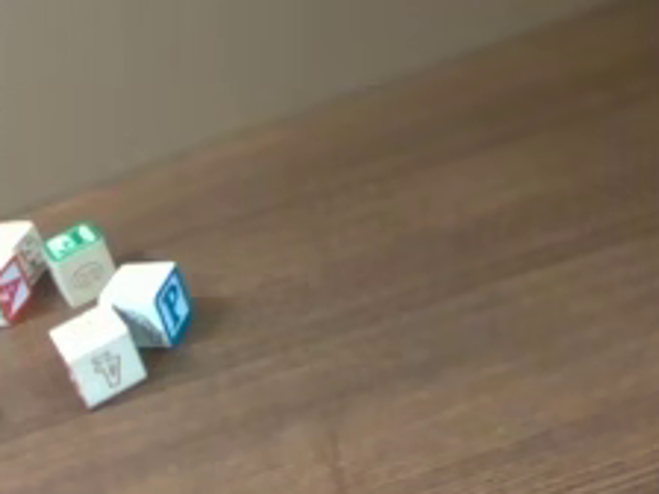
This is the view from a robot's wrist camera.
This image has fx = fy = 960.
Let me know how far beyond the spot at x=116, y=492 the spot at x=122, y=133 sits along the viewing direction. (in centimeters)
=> By about 23.6 cm.
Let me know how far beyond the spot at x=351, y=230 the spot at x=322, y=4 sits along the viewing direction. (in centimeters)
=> By about 11.0 cm.
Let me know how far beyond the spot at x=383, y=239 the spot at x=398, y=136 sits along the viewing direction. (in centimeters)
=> By about 9.1 cm.
